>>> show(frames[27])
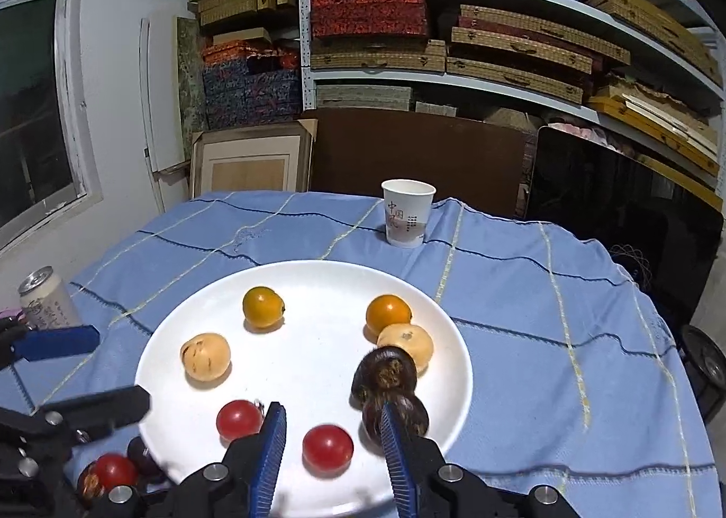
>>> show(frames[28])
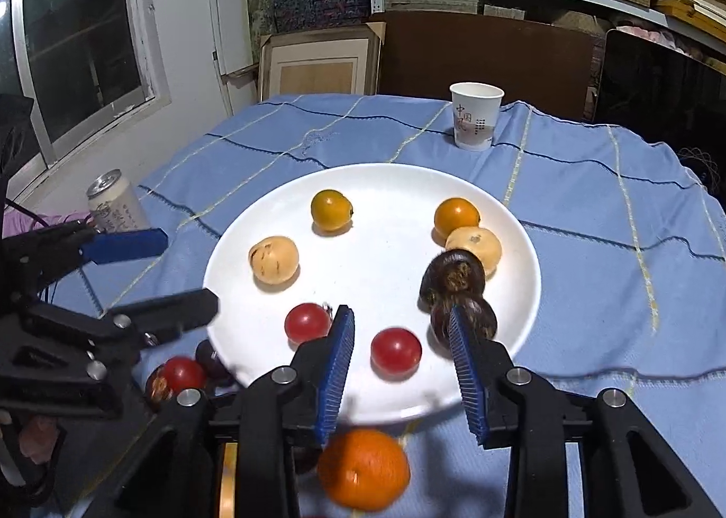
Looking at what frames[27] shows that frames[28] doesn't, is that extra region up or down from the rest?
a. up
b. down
a
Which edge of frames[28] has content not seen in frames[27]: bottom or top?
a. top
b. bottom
b
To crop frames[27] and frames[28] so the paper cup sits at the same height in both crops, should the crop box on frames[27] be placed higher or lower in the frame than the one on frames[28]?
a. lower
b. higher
a
